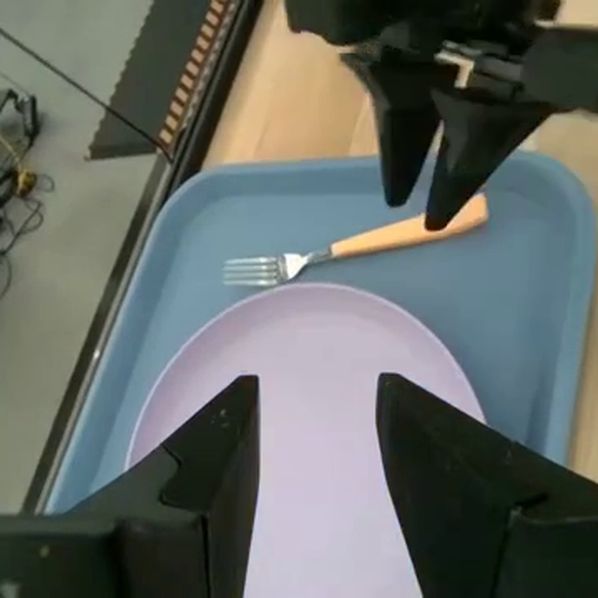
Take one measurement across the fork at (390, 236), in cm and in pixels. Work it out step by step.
Real size ≈ 21.9 cm
Opposite edges: (223, 280), (488, 211)
Size in pixels = sqrt((488 - 223)^2 + (280 - 211)^2) = 274 px
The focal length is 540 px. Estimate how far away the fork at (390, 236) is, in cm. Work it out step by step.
Depth = focal length * real size / size in pixels = 540 * 21.9 / 274 = 43.2 cm
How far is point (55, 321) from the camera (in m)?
2.13
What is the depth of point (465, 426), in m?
0.08
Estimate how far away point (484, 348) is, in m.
0.33
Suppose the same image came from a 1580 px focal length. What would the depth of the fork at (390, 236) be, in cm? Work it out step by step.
Depth = focal length * real size / size in pixels = 1580 * 21.9 / 274 = 126.3 cm
